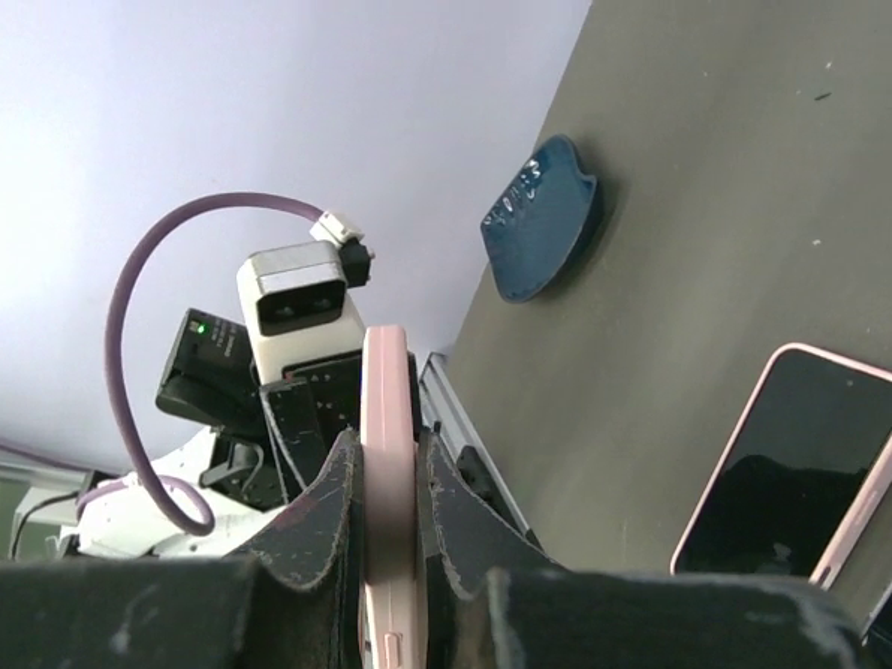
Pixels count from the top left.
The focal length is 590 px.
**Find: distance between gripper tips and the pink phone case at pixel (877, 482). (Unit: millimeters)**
Around 228 mm

